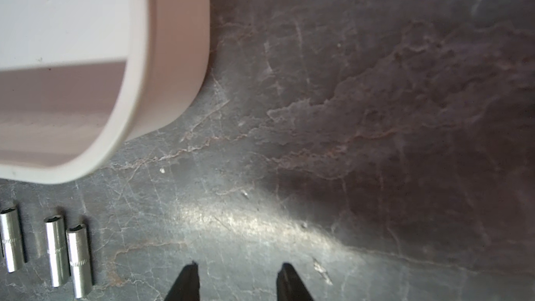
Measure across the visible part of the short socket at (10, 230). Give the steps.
Actual size ≈ 4.8 cm
Edges: (7, 208), (16, 270)
Apparent size = √((16 − 7)² + (270 − 208)²) = 63 px
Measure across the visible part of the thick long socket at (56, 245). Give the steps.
Actual size ≈ 4.8 cm
Edges: (53, 215), (61, 284)
Apparent size = √((61 − 53)² + (284 − 215)²) = 69 px
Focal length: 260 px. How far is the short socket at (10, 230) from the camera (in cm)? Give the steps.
Depth = focal length × actual size / apparent size = 260 × 4.8 / 63 = 19.8 cm
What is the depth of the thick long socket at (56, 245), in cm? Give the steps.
Depth = focal length × actual size / apparent size = 260 × 4.8 / 69 = 18.1 cm
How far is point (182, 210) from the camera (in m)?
0.15
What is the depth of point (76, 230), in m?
0.18
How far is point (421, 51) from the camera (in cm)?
10.0
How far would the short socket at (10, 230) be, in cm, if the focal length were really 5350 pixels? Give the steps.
Depth = focal length × actual size / apparent size = 5350 × 4.8 / 63 = 407.6 cm
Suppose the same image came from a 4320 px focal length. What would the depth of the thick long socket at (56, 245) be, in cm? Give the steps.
Depth = focal length × actual size / apparent size = 4320 × 4.8 / 69 = 300.5 cm
